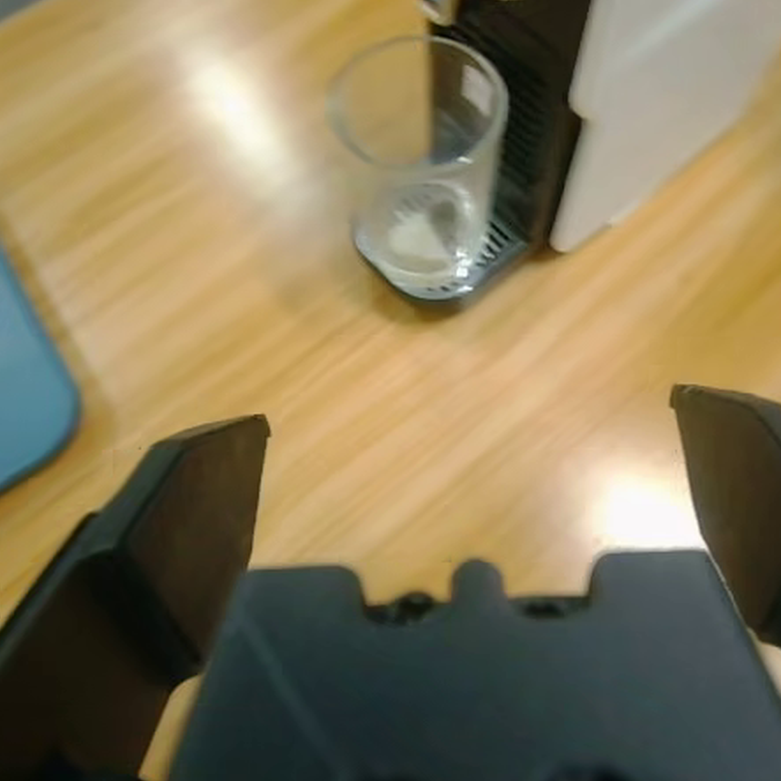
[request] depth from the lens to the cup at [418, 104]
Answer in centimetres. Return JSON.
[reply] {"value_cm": 24.6}
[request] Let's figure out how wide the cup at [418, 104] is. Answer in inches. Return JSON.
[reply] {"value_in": 2.5}
